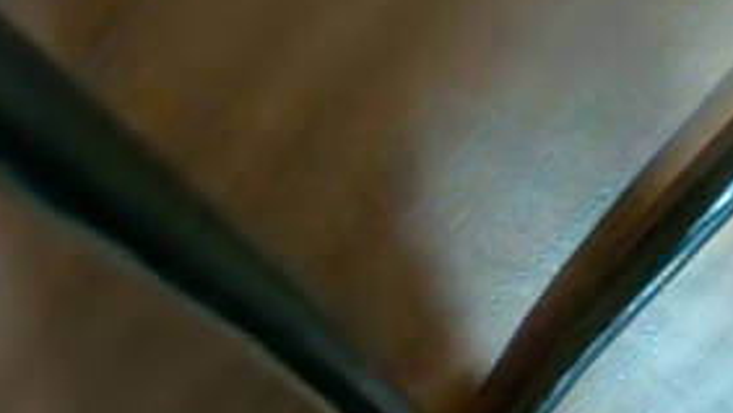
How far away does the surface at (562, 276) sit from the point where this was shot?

8.5cm.

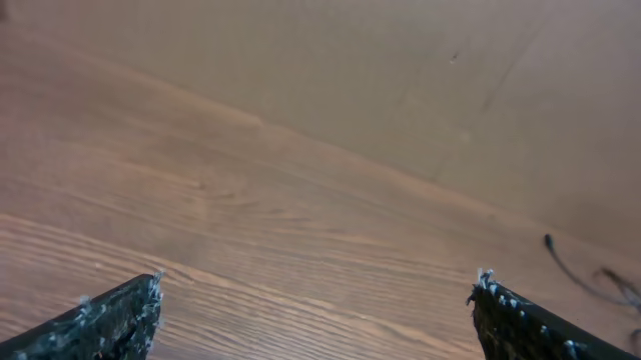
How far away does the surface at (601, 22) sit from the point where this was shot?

51.8cm.

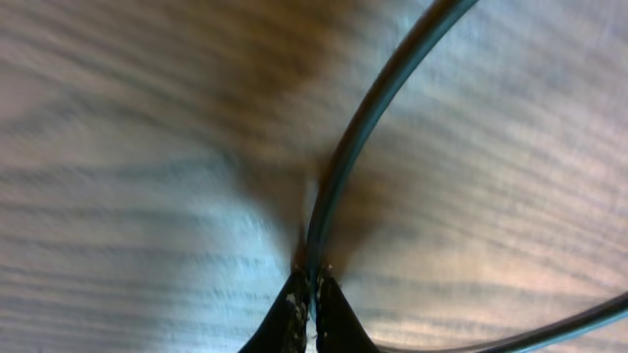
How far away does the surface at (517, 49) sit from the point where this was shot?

6.6cm.

